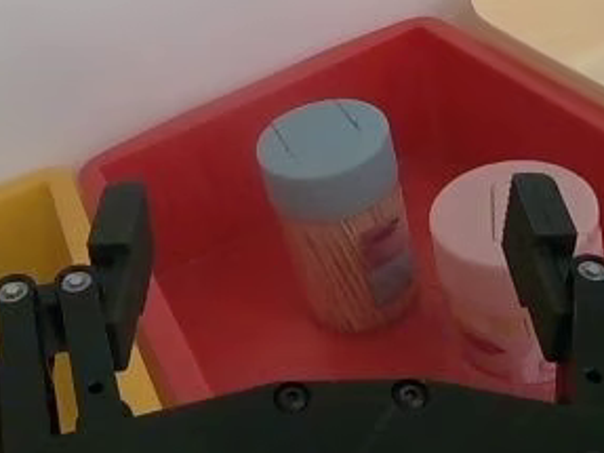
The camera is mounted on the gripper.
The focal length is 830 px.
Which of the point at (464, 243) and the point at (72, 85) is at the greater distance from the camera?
Farther: the point at (72, 85)

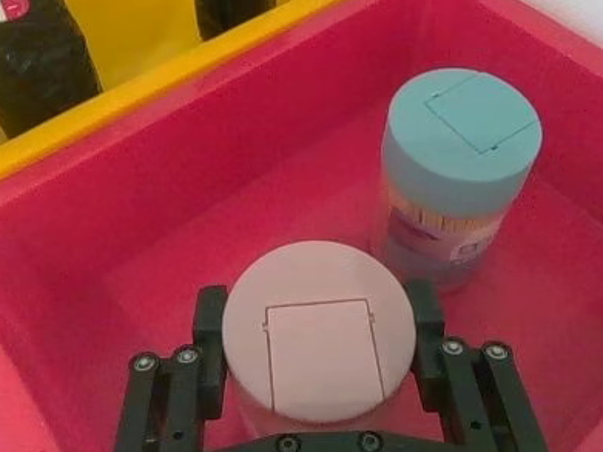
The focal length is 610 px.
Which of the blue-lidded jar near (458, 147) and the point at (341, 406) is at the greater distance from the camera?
Farther: the blue-lidded jar near (458, 147)

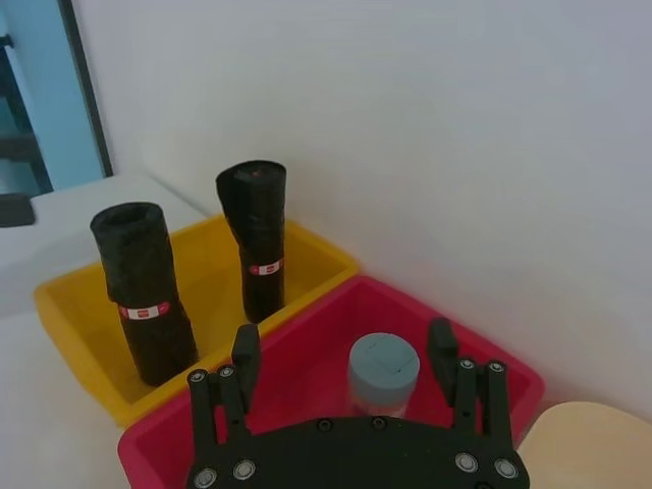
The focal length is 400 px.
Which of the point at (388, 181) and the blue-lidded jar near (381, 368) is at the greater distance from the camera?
Farther: the point at (388, 181)

